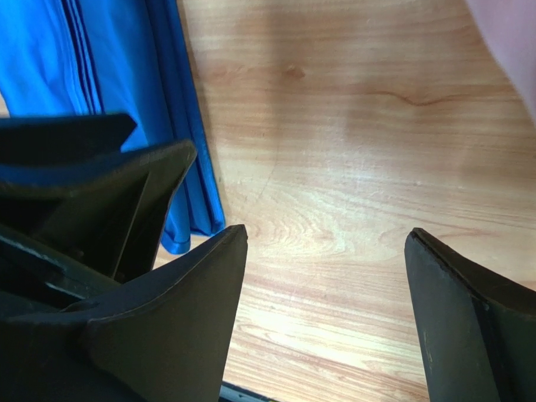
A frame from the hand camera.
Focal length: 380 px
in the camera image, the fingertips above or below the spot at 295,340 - Above
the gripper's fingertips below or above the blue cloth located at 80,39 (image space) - Below
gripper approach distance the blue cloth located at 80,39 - 131 millimeters
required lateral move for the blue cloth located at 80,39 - Left
